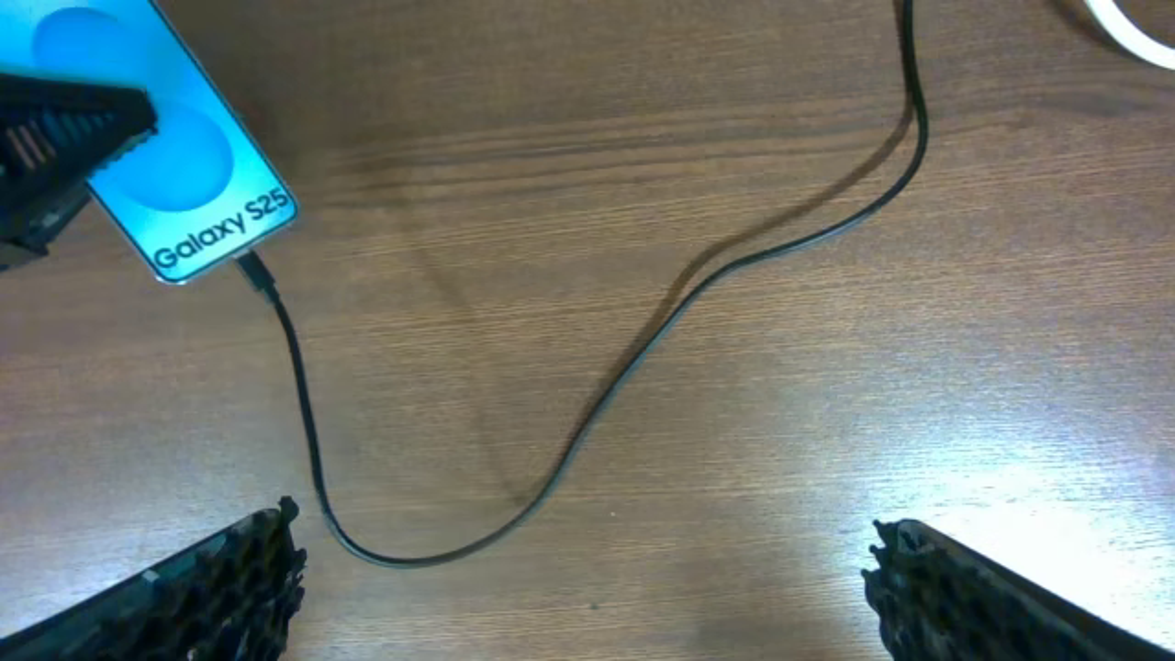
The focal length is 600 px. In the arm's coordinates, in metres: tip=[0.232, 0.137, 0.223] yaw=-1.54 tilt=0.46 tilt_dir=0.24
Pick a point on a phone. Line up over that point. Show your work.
Phone: pixel (193, 193)
Spot straight below the gripper: (627, 402)
Offset right in the image ~ -0.198 m
Offset up in the image ~ 0.100 m
Image right, in the arm's axes = (cos(yaw), sin(yaw)) = (cos(-1.54), sin(-1.54)) = (0.031, -1.000)
Image up, in the arm's axes = (-sin(yaw), cos(yaw)) = (1.000, 0.031)
Move = offset right * image right + offset up * image up = -0.198 * (0.031, -1.000) + 0.100 * (1.000, 0.031) = (0.094, 0.201) m
Target = tip + move = (0.232, 0.137) + (0.094, 0.201) = (0.326, 0.338) m
Length of the move = sqrt(0.094**2 + 0.201**2) = 0.222 m
Lined up before moving (within 0.02 m)? 0.222 >= 0.02, so no
